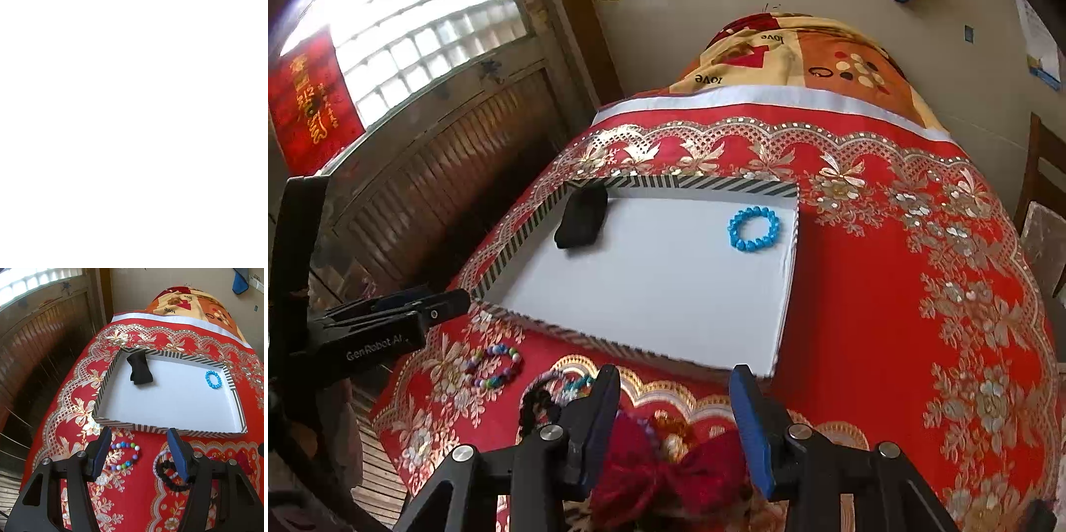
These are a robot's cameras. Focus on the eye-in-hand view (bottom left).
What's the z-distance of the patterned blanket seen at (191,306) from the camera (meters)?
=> 0.436
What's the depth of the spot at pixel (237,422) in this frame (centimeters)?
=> 22.0
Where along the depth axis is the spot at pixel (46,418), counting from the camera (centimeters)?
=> 26.6
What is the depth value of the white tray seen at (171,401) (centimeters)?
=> 27.3
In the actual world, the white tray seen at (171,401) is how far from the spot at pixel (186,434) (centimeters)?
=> 8.7
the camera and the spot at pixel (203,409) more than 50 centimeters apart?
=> no
